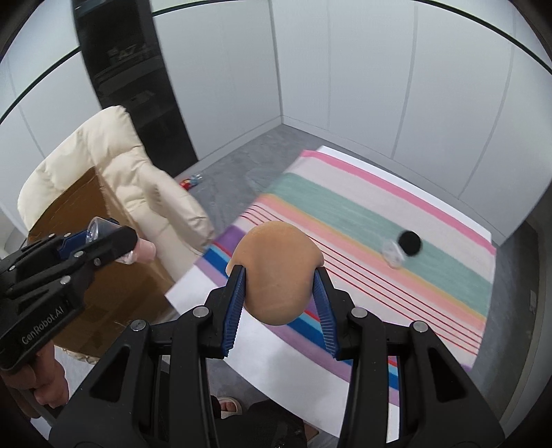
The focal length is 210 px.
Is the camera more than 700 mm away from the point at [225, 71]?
Yes
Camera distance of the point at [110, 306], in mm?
Around 233 mm
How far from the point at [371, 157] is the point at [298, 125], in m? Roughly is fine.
Around 0.58 m
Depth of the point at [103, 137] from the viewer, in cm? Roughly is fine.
Around 44 cm
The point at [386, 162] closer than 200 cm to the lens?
Yes
